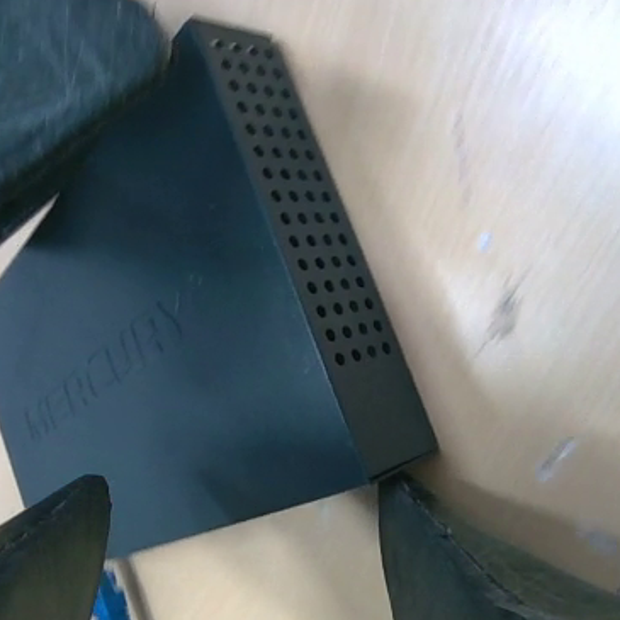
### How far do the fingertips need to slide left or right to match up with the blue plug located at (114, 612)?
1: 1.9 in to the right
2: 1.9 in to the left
2

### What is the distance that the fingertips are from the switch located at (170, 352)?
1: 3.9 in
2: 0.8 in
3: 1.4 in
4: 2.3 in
3

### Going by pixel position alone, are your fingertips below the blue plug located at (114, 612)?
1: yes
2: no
2

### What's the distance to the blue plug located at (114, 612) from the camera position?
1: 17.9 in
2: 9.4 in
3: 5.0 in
2

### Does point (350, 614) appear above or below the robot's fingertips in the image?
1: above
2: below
2

